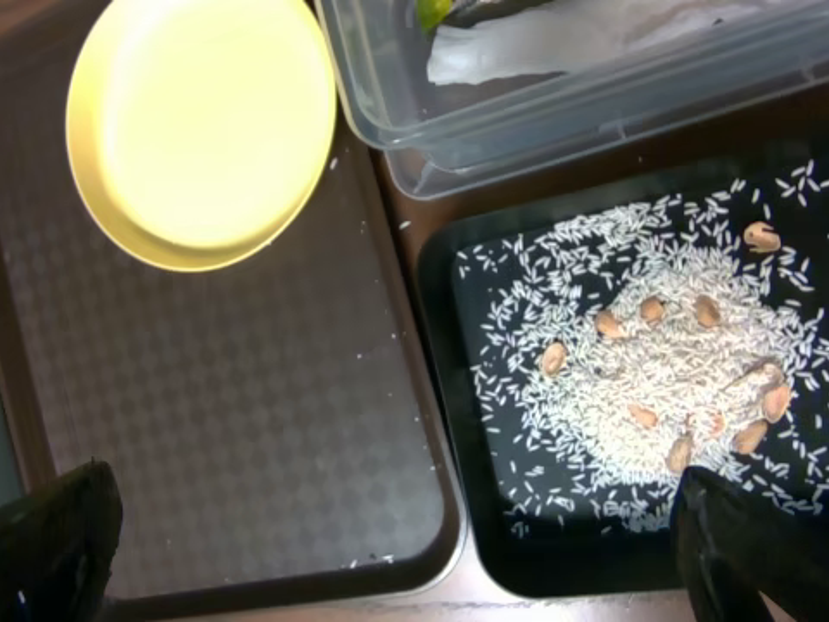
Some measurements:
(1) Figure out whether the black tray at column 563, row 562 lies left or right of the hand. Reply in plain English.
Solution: For the black tray at column 563, row 562, it's right.
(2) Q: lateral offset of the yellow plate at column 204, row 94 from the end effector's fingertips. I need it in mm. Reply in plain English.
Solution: It's 117 mm left.
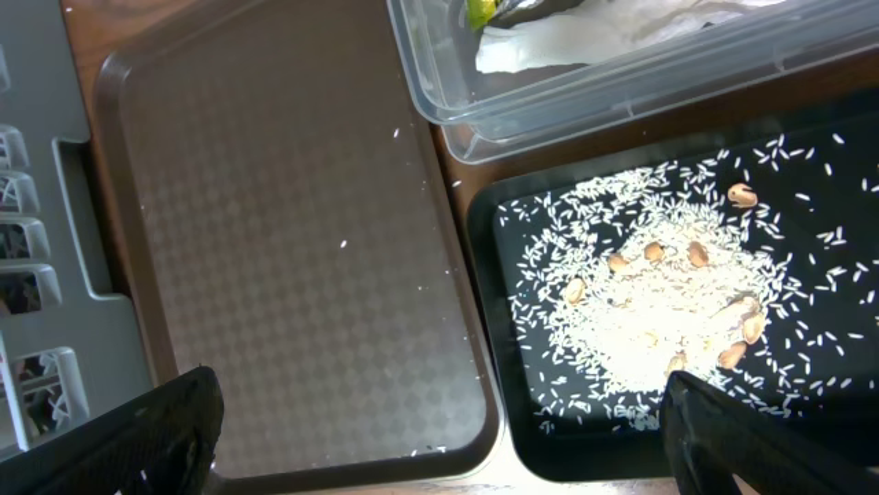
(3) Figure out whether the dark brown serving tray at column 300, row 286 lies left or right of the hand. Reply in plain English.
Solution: For the dark brown serving tray at column 300, row 286, it's left.
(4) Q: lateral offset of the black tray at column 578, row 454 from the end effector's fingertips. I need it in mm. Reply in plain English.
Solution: It's 94 mm right.
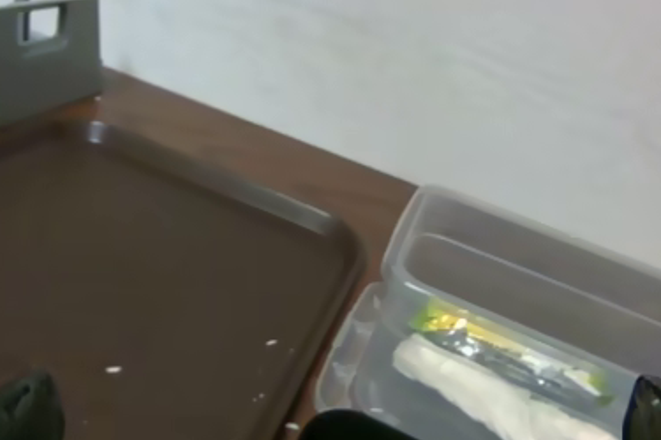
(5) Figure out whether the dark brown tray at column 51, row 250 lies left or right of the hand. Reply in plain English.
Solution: For the dark brown tray, it's left.
